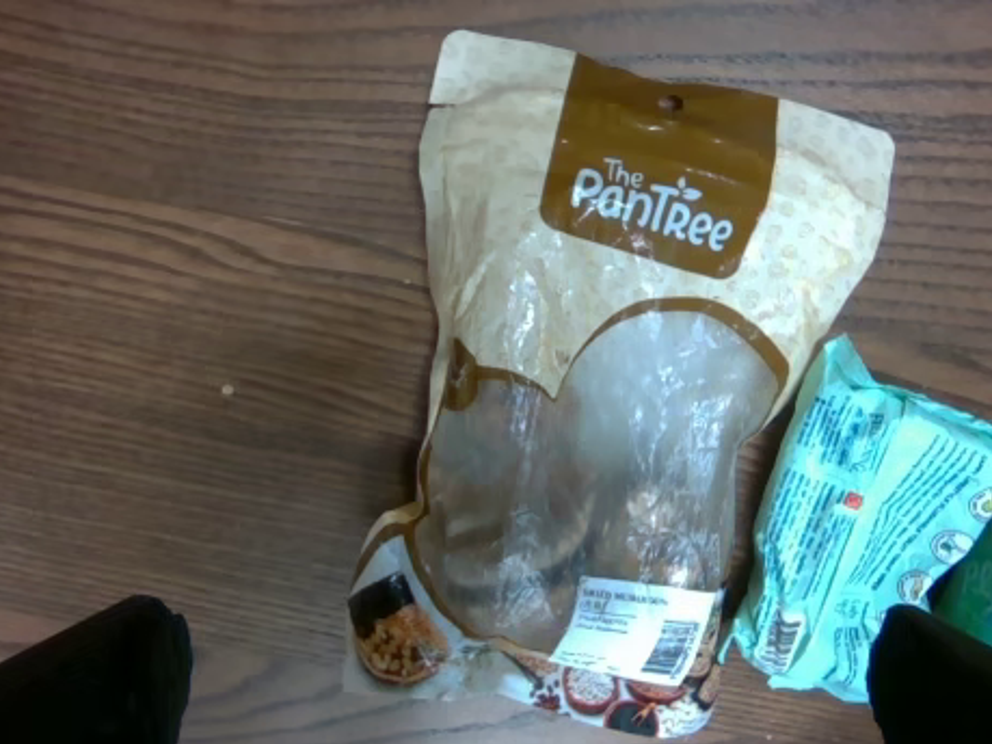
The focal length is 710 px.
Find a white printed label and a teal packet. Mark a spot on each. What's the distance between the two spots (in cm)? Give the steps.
White printed label: pixel (634, 634), depth ≈ 22.9 cm
Teal packet: pixel (897, 472), depth ≈ 22.6 cm
Offset across the image ≈ 10.0 cm
Depth offset = 22.9 − 22.6 = 0.3 cm
Total distance = √(offset across the image² + depth offset²) = √(10.0² + 0.3²) = 10.0 cm
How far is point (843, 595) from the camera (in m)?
0.24
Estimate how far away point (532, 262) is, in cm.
21.1
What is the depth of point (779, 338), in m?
0.23
